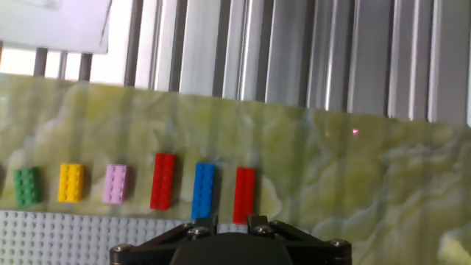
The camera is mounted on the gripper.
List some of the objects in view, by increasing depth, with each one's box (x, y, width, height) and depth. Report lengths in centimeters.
green toy brick: [13, 168, 27, 39], 27.5 cm
yellow toy brick: [58, 163, 26, 40], 27.7 cm
pink toy brick: [102, 164, 25, 41], 27.9 cm
gray studded baseplate: [0, 211, 247, 54], 28.1 cm
red toy brick: [150, 154, 25, 57], 28.1 cm
blue toy brick: [191, 163, 24, 56], 28.4 cm
red toy brick: [233, 168, 22, 57], 28.6 cm

